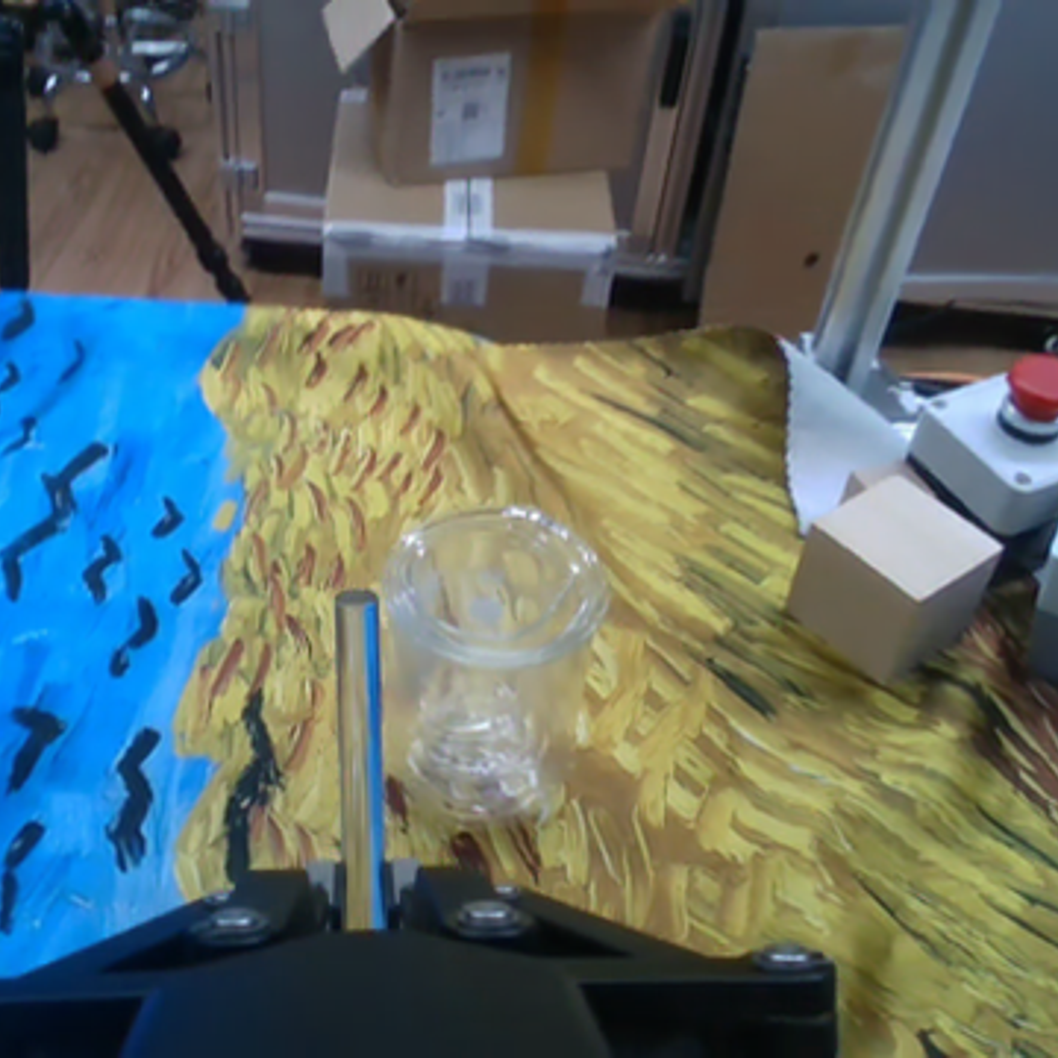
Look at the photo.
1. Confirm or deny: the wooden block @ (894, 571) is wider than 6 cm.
yep
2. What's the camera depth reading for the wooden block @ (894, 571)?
57.4 cm
